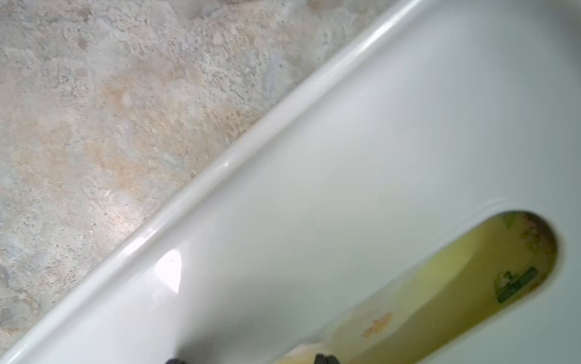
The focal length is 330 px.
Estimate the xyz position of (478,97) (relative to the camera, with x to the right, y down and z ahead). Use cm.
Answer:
(4.3, -1.8, 8.4)

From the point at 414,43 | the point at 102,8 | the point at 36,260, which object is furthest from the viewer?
the point at 36,260

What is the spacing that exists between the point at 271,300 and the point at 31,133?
0.499ft

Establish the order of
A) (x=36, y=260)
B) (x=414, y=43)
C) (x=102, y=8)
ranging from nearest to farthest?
(x=414, y=43), (x=102, y=8), (x=36, y=260)

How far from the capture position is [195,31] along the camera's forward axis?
0.15 m

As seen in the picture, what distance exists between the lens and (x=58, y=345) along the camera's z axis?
3.48 inches

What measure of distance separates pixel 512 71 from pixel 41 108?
0.620 ft

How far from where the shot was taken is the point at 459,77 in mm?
83

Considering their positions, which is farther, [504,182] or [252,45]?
[252,45]

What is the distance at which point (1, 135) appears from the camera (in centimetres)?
15.2

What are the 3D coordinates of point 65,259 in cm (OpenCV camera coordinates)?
(-12.5, 4.0, 16.5)

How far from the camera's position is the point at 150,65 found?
150mm

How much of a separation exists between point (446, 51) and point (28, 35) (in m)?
0.18

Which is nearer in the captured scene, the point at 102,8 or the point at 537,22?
the point at 537,22

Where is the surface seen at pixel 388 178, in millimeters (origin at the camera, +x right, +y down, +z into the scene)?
(24, -1, 87)

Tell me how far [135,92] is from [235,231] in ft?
0.34

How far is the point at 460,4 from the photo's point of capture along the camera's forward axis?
8.1cm

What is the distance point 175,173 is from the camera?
16.0 cm

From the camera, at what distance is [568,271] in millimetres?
95

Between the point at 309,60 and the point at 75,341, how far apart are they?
0.14 metres

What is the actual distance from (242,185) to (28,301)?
17.3 centimetres

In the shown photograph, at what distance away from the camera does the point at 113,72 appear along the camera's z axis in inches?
5.90
